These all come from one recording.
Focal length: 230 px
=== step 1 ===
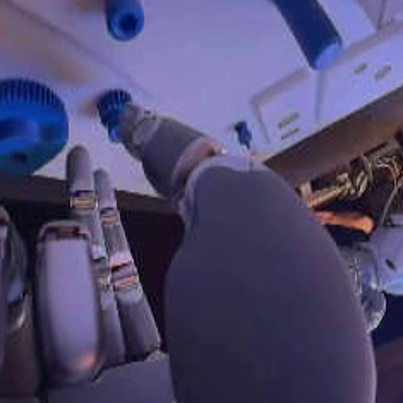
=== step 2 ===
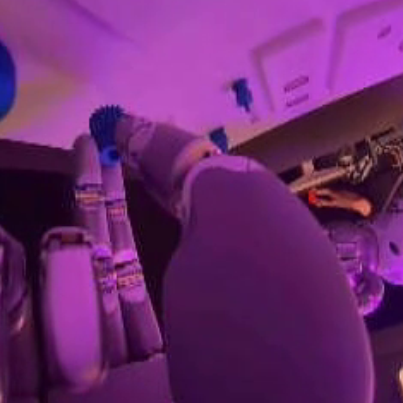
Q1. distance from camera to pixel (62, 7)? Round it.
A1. The depth is 7 centimetres.

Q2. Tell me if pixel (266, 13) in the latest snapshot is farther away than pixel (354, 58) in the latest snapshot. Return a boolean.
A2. false

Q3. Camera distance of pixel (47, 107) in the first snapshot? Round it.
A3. I'd estimate 10 centimetres.

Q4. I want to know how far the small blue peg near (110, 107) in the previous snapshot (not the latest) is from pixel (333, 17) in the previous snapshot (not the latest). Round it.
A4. The distance is about 15 centimetres.

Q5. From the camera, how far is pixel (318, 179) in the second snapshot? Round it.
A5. Close to 153 centimetres.

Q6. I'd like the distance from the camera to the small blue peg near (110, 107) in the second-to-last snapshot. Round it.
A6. 12 centimetres from the camera.

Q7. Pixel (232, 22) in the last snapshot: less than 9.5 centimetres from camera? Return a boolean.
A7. false

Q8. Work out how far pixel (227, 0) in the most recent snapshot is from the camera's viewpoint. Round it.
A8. Its depth is about 10 centimetres.

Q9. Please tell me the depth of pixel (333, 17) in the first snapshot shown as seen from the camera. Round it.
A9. It's about 12 centimetres away.

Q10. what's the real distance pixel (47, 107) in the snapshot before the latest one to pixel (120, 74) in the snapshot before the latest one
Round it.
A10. 4 centimetres

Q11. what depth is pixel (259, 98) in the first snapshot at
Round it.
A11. Maybe 19 centimetres.

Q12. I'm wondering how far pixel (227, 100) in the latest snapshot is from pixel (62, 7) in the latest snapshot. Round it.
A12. approx 16 centimetres

